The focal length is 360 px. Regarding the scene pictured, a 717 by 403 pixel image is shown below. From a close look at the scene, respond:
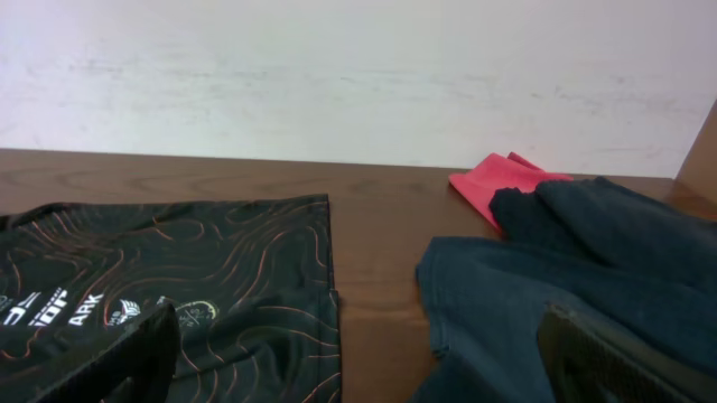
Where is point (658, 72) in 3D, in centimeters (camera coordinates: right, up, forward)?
(45.4, 19.2, 53.9)

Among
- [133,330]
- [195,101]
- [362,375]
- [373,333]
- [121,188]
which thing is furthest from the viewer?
[195,101]

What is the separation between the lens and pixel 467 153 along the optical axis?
60.5cm

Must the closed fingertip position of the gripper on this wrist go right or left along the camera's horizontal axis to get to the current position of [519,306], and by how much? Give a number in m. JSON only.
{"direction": "right", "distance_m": 0.124}

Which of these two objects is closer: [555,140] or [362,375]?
[362,375]

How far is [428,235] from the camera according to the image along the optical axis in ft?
1.468

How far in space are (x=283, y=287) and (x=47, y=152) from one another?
54.4cm

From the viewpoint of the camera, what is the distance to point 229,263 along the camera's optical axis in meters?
0.384

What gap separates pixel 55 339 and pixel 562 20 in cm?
68.3

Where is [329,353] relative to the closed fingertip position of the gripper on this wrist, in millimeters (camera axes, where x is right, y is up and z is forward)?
(-20, -88, 196)

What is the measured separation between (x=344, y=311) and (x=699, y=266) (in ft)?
1.154

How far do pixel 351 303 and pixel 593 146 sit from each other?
508mm

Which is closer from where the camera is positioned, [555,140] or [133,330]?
[133,330]

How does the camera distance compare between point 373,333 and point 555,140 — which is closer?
point 373,333

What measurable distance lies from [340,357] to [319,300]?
5.3 cm

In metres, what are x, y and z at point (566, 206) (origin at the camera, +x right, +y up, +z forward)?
(0.266, -0.008, 0.455)

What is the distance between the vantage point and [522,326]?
0.875 ft

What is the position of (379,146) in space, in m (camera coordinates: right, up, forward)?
(0.039, 0.089, 0.599)

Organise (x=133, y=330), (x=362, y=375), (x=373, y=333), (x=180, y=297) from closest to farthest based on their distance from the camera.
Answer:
1. (x=133, y=330)
2. (x=362, y=375)
3. (x=373, y=333)
4. (x=180, y=297)

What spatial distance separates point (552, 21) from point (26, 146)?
2.823 feet

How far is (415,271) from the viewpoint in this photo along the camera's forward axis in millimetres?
389

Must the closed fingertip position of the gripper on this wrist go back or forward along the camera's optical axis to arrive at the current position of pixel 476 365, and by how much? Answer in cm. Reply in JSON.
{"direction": "forward", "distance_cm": 18.3}

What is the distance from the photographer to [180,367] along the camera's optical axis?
10.68 inches

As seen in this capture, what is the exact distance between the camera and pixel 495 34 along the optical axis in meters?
0.515

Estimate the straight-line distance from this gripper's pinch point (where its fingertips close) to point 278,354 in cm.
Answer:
22.1

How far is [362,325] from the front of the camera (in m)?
0.321

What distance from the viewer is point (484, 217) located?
19.32 inches
